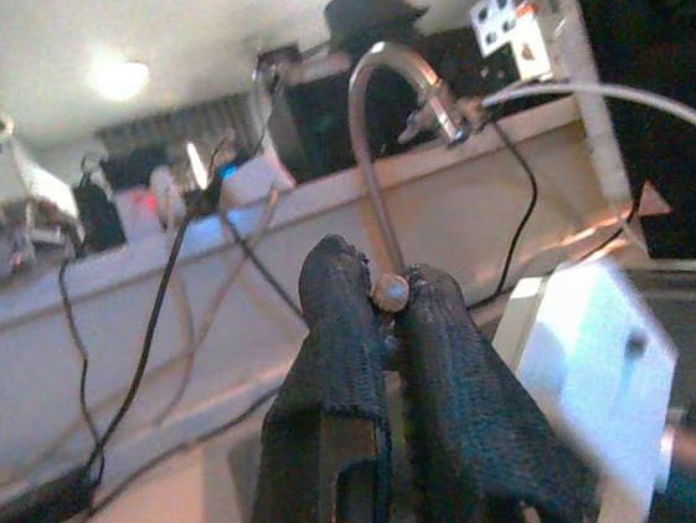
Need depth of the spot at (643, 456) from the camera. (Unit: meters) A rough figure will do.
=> 0.12 meters.
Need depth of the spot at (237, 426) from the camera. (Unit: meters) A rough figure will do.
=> 0.57 meters.
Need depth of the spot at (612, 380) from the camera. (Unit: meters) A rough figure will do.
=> 0.12 meters.
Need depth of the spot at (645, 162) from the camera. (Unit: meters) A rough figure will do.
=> 0.60 meters.
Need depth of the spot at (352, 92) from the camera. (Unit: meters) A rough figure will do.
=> 0.55 meters.
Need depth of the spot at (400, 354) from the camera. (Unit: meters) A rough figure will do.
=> 0.09 meters.
